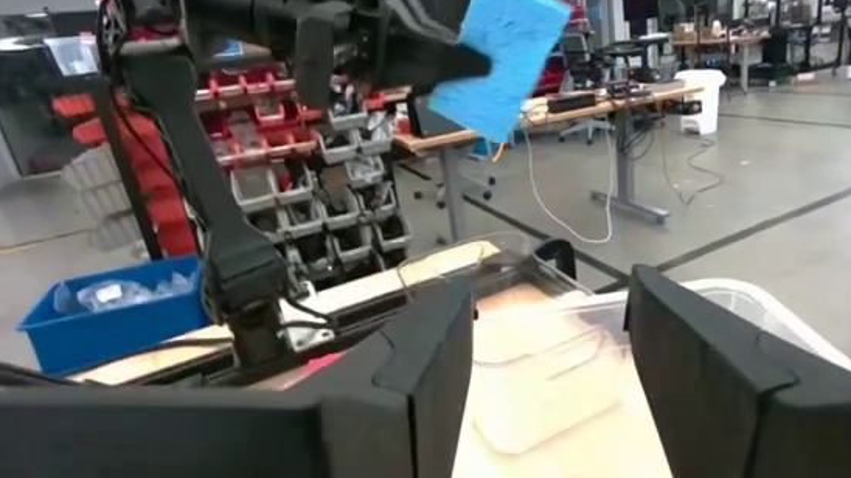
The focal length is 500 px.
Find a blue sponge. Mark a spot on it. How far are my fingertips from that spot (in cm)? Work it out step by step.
Where the fingertips would meet: at (547, 287), depth ≈ 10.9 cm
Blue sponge: at (514, 22), depth ≈ 33.1 cm
Forward = object depth − fingertip depth = 33.1 − 10.9 = 22.2 cm
Right of the fingertips ≈ 0.0 cm
Down from the fingertips ≈ -13.7 cm
Distance = √(forward² + right² + down²) = √(22.2² + 0.0² + (-13.7)²) = 26.1 cm
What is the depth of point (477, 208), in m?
3.58
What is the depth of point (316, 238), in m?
2.19
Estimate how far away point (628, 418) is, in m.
0.47
